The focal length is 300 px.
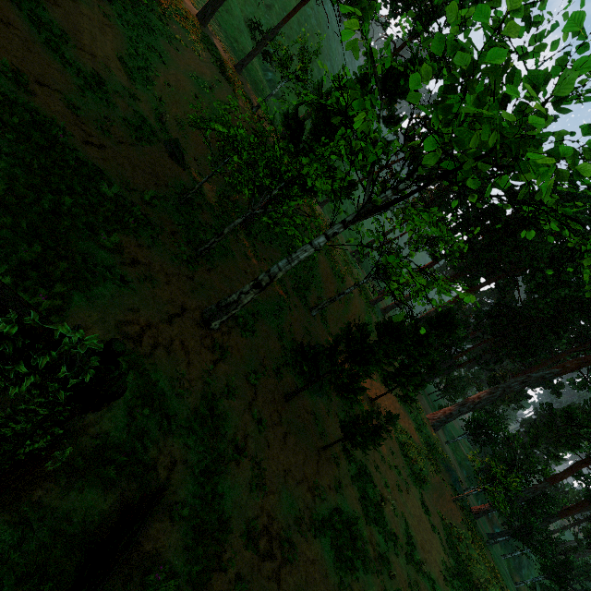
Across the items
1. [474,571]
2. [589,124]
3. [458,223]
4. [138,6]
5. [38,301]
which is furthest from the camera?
[458,223]

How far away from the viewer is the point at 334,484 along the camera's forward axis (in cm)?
1255

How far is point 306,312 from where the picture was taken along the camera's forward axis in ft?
74.0

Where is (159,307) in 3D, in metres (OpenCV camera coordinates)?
(-4.17, 0.38, 9.04)

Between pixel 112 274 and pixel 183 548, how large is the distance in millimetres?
6677

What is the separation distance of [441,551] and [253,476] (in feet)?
56.6

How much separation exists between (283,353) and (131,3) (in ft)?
78.0

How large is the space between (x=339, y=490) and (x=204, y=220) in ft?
47.0

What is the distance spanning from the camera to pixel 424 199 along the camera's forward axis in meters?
41.2

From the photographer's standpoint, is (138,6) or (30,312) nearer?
(30,312)

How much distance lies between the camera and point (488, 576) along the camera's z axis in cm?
2136

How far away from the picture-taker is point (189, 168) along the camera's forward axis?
1862 centimetres

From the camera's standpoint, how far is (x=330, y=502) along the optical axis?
11492 millimetres

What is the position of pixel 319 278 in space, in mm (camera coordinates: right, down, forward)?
(2259, -1577, 27281)

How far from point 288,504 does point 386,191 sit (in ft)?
34.3

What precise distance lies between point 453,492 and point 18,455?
3314 centimetres

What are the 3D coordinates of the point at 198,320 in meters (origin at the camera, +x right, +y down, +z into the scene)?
(-3.42, 0.89, 10.38)

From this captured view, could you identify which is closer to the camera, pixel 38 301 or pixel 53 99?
pixel 38 301

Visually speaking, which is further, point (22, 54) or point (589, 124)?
point (22, 54)

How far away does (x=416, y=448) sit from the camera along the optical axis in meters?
25.7

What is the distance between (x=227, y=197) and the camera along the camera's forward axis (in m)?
21.8

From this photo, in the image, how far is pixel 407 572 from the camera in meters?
13.5

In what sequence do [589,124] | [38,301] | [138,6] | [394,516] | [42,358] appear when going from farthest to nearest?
1. [138,6]
2. [394,516]
3. [38,301]
4. [589,124]
5. [42,358]
